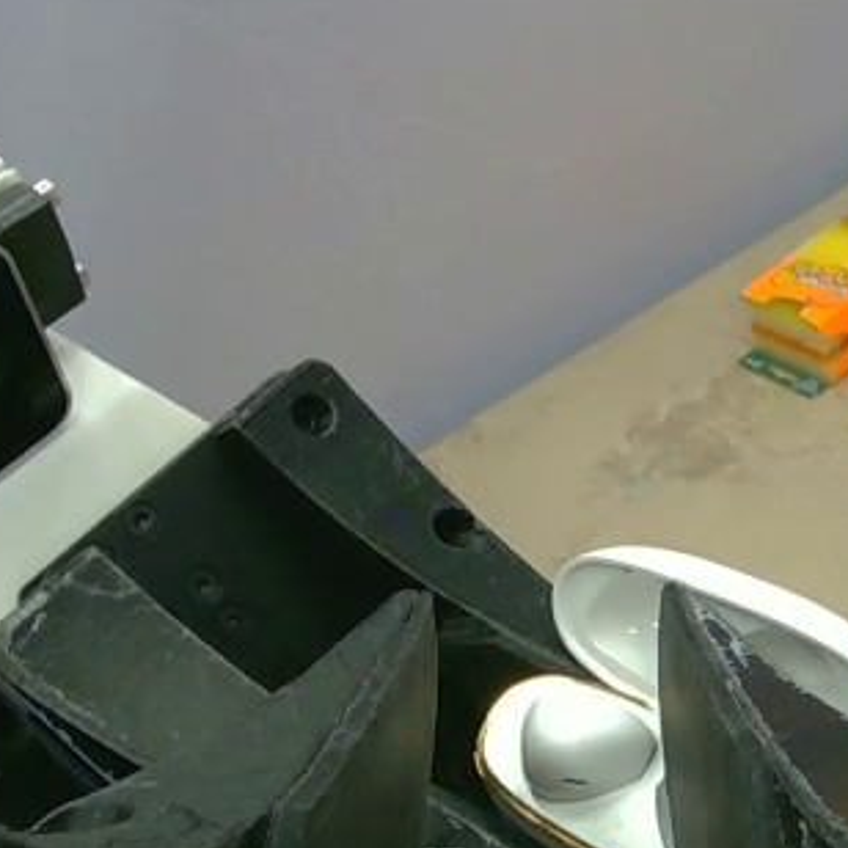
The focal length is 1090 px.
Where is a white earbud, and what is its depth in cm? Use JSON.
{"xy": [590, 742], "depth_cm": 15.2}
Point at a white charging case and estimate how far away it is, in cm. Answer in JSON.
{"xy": [607, 590], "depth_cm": 15.7}
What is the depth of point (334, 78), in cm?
65.4
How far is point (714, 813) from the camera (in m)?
0.096
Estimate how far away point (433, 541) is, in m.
0.183
